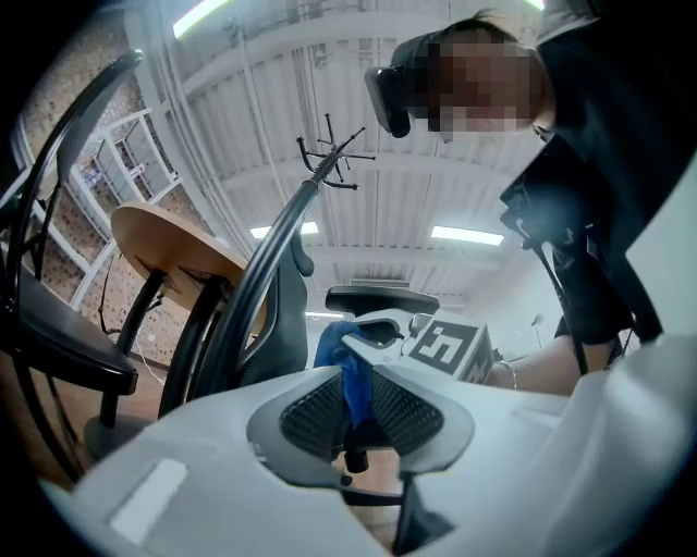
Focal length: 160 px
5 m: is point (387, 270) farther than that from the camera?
nope
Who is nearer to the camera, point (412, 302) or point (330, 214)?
point (412, 302)
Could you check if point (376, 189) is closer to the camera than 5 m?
yep
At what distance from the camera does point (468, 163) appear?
approximately 1.60 m
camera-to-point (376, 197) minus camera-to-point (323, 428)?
approximately 2.13 m
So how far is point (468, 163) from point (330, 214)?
approximately 2.12 m
